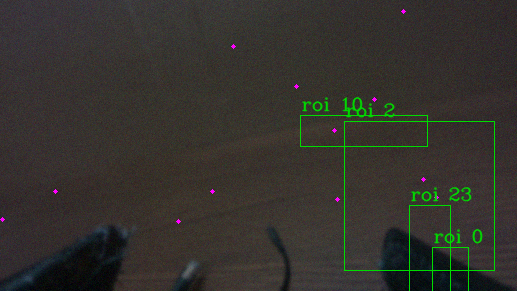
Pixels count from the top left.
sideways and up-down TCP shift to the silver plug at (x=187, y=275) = 8 centimetres left / 18 centimetres down
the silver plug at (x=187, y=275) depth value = 29 centimetres
